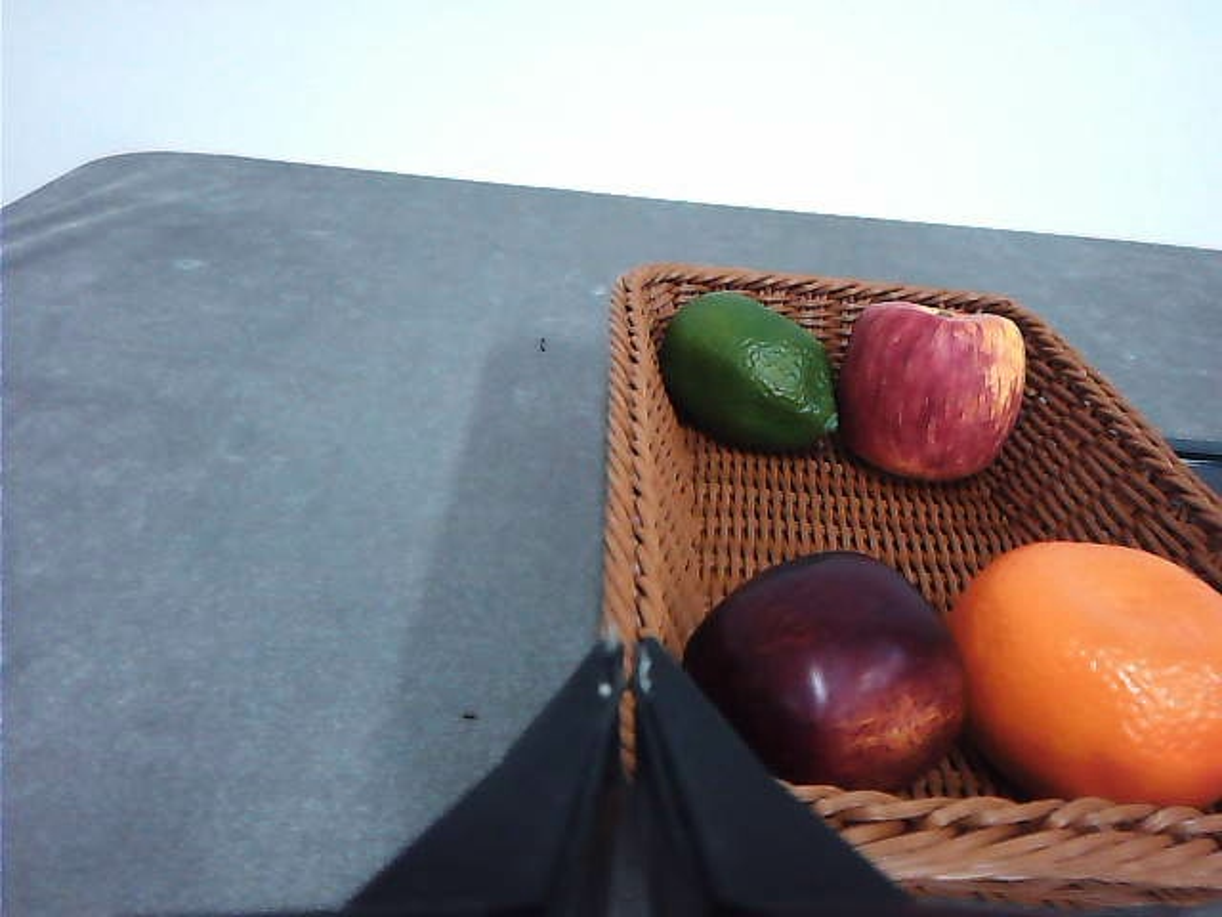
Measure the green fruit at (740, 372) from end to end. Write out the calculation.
Physical size ≈ 8.1 cm
Opposite edges: (667, 331), (835, 426)
Size in pixels = sqrt((835 - 667)^2 + (426 - 331)^2) = 193 px
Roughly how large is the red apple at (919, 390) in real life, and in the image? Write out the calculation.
Physical size ≈ 6.8 cm
Opposite edges: (841, 380), (1020, 405)
Size in pixels = sqrt((1020 - 841)^2 + (405 - 380)^2) = 181 px
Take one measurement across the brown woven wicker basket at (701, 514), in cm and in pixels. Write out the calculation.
Physical size ≈ 19.8 cm
Opposite edges: (607, 457), (1187, 471)
Size in pixels = sqrt((1187 - 607)^2 + (471 - 457)^2) = 580 px
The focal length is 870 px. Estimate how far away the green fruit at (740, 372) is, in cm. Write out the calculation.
Distance = focal length * physical size / size in pixels = 870 * 8.1 / 193 = 36.5 cm
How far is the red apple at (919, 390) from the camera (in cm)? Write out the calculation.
Distance = focal length * physical size / size in pixels = 870 * 6.8 / 181 = 32.7 cm
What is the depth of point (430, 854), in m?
0.08
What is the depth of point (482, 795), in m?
0.09
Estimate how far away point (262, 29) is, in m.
0.63
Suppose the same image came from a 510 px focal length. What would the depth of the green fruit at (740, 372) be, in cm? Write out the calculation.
Distance = focal length * physical size / size in pixels = 510 * 8.1 / 193 = 21.4 cm
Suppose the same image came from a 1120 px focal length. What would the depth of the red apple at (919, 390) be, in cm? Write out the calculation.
Distance = focal length * physical size / size in pixels = 1120 * 6.8 / 181 = 42.1 cm
